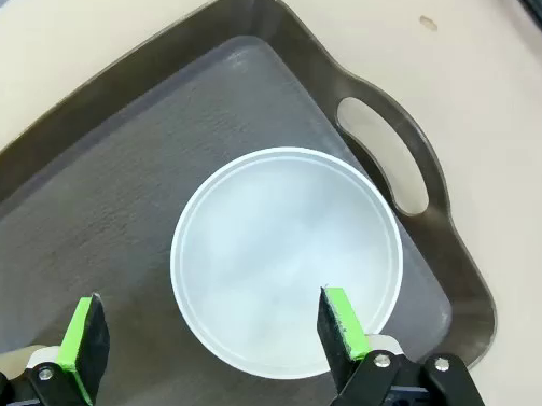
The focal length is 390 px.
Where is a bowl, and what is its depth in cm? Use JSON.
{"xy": [285, 259], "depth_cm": 22.4}
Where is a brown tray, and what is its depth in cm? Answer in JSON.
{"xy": [119, 140], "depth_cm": 25.5}
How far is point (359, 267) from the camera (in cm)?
20.3
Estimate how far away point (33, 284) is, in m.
0.245
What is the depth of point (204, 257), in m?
0.207
